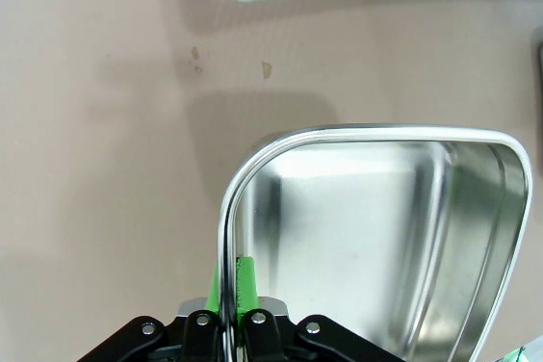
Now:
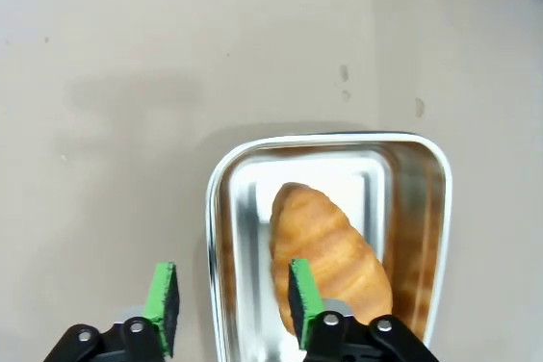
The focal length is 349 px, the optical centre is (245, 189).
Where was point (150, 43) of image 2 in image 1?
[57, 56]
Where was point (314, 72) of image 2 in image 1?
[171, 57]
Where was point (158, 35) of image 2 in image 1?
[61, 49]
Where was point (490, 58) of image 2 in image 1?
[347, 12]
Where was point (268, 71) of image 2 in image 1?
[137, 62]
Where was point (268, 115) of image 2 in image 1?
[140, 95]
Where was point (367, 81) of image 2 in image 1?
[216, 55]
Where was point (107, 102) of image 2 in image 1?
[35, 102]
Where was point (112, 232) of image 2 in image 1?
[49, 193]
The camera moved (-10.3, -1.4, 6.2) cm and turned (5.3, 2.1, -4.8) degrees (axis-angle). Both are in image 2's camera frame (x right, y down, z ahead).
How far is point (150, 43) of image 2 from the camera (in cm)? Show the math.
Same point in image 1: (57, 56)
Lens distortion: too large to triangulate
Depth by eye ~ 19.7 cm
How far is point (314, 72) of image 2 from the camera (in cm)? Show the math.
Same point in image 1: (171, 57)
Lens distortion: too large to triangulate
Depth by eye ~ 20.5 cm
